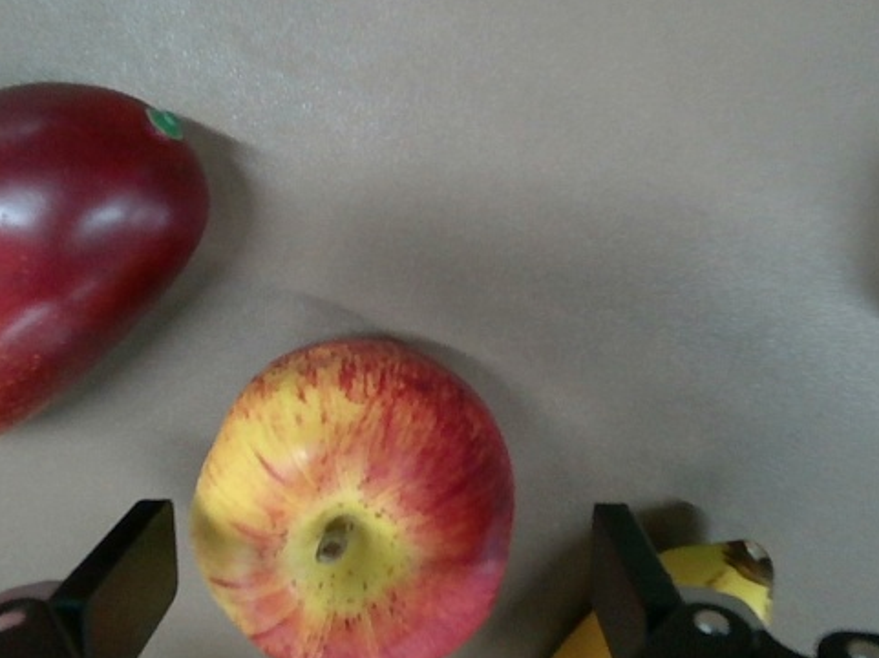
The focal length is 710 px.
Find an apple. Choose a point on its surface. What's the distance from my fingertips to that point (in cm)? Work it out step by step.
Where the fingertips would meet: at (383, 542), depth ≈ 16.4 cm
Apple: at (353, 507), depth ≈ 14.5 cm
Ahead = object depth - fingertip depth = 14.5 - 16.4 = -1.9 cm
Right of the fingertips ≈ -0.5 cm
Down from the fingertips ≈ -1.4 cm
Total distance = sqrt(ahead^2 + right^2 + down^2) = sqrt((-1.9)^2 + (-0.5)^2 + (-1.4)^2) = 2.4 cm
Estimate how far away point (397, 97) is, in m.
0.194
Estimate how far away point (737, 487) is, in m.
0.209
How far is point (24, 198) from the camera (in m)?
0.146
